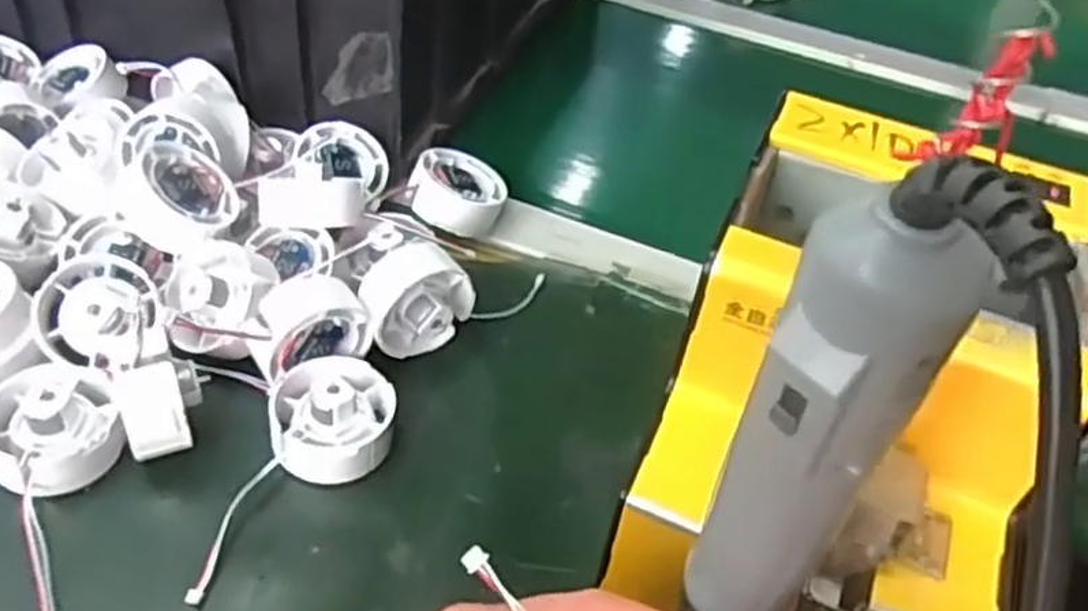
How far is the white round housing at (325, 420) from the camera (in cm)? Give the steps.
Edges: (332, 355), (332, 486)
Physical size ≈ 5.8 cm
Size in pixels = 486 − 355 = 131 px
Focal length ≈ 900 px
Depth = focal length × physical size ÷ size in pixels = 900 × 5.8 ÷ 131 = 39.8 cm
